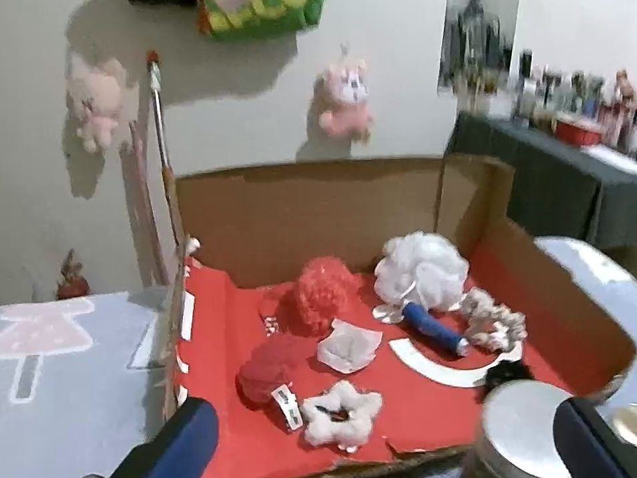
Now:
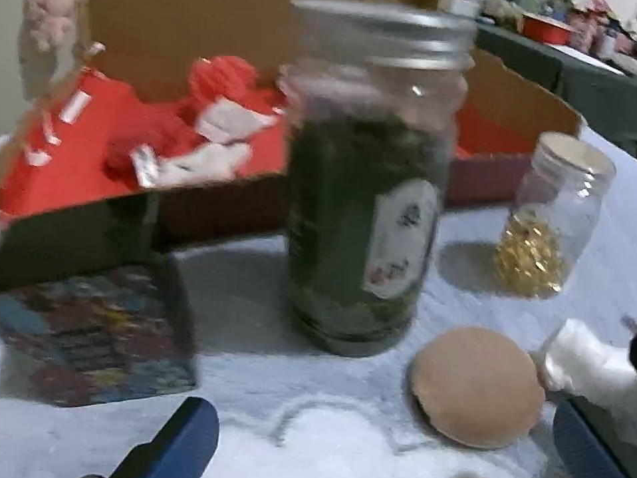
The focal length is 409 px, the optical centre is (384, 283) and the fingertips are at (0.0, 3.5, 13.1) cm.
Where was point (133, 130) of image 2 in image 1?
[268, 368]
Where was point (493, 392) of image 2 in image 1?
out of view
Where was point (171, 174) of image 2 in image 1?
[319, 423]
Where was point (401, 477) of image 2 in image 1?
out of view
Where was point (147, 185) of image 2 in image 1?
[296, 428]
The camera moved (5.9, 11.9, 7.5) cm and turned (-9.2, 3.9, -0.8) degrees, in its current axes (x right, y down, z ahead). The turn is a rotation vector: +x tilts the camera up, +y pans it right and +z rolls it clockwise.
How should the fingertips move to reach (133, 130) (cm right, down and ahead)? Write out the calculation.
Same point in image 1: (268, 368)
Lens distortion: too large to triangulate
Depth by eye ≈ 22.5 cm
Right of the camera ≈ -17.0 cm
Down from the camera ≈ -10.4 cm
Offset = (right, down, depth) - fingertips = (-17.0, -10.4, 22.5) - (0.0, 3.5, 13.1) = (-17.0, -13.9, 9.4) cm
Between the fingers? no
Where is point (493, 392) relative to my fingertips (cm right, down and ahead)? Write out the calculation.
Same point in image 1: out of view, so can't triangulate
Depth by eye ≈ 14.8 cm
Right of the camera ≈ 4.1 cm
Down from the camera ≈ 4.1 cm
Offset = (right, down, depth) - fingertips = (4.1, 4.1, 14.8) - (0.0, 3.5, 13.1) = (4.1, 0.6, 1.7) cm
Between the fingers? maybe
